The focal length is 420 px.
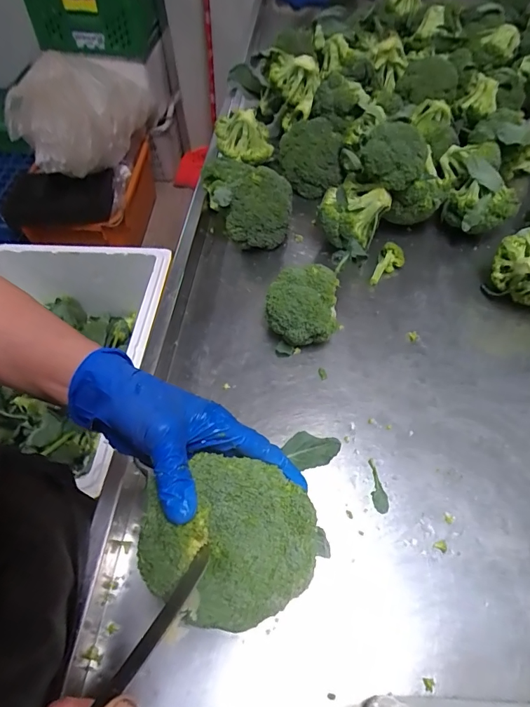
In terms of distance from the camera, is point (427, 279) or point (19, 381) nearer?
point (19, 381)

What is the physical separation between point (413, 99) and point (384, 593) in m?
0.837

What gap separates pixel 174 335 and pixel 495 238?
0.568m

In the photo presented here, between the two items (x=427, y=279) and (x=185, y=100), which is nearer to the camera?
(x=427, y=279)

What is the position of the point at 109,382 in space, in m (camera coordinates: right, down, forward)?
(-0.105, 0.020, 0.284)

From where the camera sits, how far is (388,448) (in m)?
0.516

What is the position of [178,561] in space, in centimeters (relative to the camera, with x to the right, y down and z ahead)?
(-5.3, 12.8, 25.9)

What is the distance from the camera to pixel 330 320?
54.4 cm

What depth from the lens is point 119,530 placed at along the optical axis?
467 mm

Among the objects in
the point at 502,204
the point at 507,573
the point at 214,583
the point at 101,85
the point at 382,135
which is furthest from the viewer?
the point at 101,85

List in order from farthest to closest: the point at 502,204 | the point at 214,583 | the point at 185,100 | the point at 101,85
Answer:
the point at 185,100
the point at 101,85
the point at 502,204
the point at 214,583

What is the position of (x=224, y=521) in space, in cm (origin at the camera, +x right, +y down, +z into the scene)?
(-2.4, 10.2, 25.5)

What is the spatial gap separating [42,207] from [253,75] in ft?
3.400

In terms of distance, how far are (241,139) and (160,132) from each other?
3.947 feet

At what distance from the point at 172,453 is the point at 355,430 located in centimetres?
31.1

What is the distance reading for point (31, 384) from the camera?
1.037 feet

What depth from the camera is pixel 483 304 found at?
25.82 inches

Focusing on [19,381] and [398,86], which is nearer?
[19,381]

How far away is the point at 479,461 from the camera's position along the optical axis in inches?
19.91

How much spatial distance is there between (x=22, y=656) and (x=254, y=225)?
0.554 m

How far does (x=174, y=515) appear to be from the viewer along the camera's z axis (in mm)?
254

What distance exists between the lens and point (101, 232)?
1536mm

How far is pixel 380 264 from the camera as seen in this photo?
0.663m
